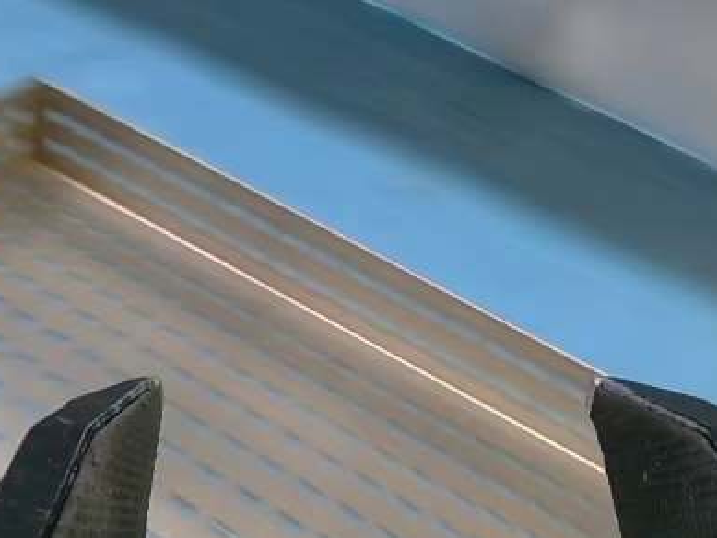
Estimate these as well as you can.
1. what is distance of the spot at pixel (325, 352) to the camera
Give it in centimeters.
29.1 cm
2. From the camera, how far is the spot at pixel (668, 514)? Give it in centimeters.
8.3 cm
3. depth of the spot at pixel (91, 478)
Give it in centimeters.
7.1 cm
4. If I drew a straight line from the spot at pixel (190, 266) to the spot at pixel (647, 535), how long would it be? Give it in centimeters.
24.7 cm
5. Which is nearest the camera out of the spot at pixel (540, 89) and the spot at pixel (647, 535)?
the spot at pixel (647, 535)
